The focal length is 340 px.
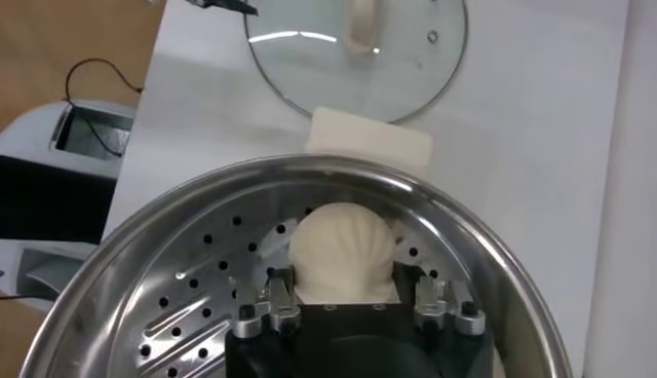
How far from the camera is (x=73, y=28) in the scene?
45.39 inches

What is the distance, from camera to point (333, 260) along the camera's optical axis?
0.22 metres

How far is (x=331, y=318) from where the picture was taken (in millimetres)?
153

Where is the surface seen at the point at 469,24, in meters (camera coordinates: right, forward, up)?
(0.175, 0.426, 0.216)

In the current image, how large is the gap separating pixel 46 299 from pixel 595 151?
3.879ft

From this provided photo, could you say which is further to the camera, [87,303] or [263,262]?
[263,262]

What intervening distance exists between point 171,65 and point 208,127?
0.09 metres

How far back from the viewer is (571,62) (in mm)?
433

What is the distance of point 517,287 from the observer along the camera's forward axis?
0.21 meters

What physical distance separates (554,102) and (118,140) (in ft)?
3.36

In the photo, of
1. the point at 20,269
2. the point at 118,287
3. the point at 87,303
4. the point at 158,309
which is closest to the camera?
the point at 87,303

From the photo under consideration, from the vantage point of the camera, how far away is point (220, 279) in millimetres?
247

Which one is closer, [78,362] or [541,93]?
[78,362]

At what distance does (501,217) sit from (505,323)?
20.9cm

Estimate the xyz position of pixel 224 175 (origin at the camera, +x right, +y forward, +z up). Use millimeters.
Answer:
(-69, 218, 13)

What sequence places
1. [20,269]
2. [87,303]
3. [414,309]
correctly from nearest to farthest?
1. [414,309]
2. [87,303]
3. [20,269]

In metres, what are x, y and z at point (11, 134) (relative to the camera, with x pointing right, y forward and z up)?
(-0.835, 0.876, 0.159)

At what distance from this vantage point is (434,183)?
1.335 ft

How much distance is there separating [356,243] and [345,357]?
0.10 metres

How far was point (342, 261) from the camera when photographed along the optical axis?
220mm

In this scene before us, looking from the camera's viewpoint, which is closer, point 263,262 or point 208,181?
point 208,181

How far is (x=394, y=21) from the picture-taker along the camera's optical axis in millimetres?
406

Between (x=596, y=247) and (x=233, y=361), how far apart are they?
1.520ft
